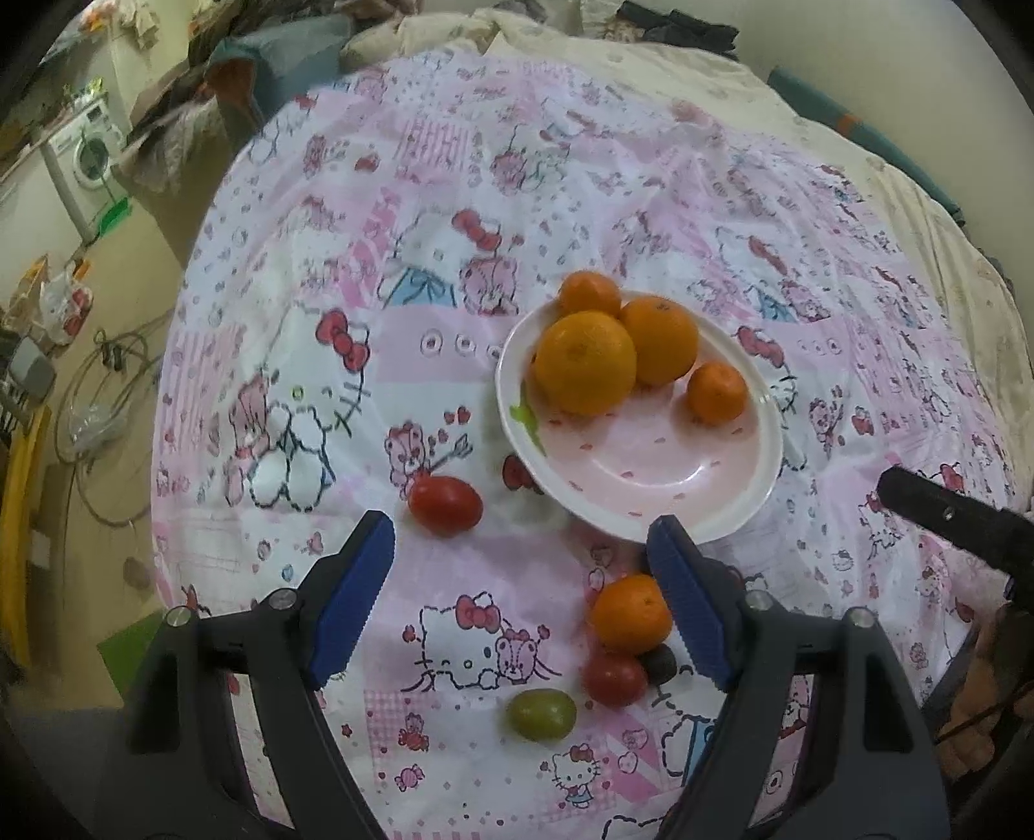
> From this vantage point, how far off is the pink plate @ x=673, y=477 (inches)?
9.4
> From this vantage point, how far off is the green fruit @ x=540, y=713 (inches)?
5.7
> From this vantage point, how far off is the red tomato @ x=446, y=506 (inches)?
7.6
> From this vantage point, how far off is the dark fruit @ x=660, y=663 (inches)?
6.6
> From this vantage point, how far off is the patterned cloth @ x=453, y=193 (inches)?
13.7
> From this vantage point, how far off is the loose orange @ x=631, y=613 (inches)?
6.7
